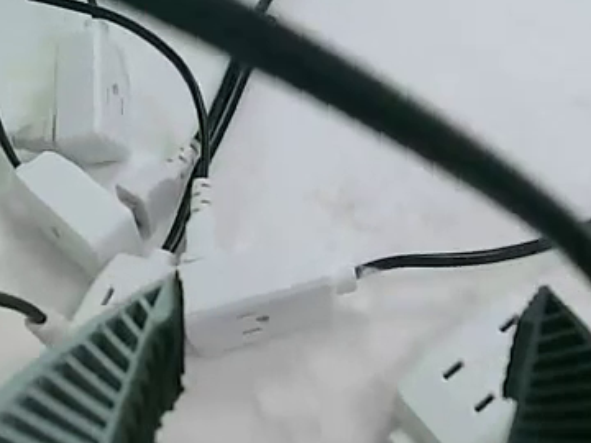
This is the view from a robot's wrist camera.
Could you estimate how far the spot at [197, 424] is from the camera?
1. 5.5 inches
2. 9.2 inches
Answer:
2
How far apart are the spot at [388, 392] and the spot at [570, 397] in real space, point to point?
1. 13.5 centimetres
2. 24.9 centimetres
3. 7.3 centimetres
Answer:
1
